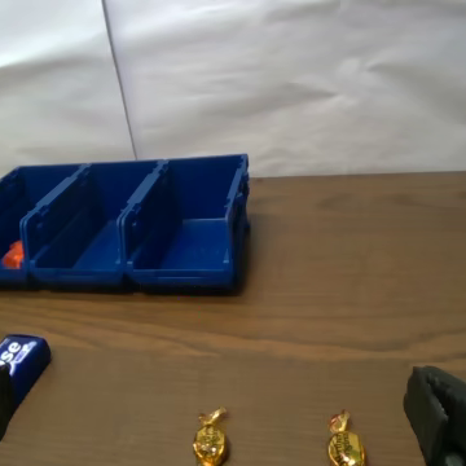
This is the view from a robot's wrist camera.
Query: find the forward offset of the blue pack at 20,360 from the fingertips along the tool axis
Report lengths in inches. Just the number.
Result: 6.3
Query: find the forward offset of the tray at 101,225 from the fingertips along the tool axis
Report lengths in inches. Just the number.
Result: 15.4
Query: Should the TCP slide left or right to align with the blue pack at 20,360?
Result: left
Query: gripper has to go right for the tray at 101,225? Write 1 for yes and 0 for no.
Result: 0
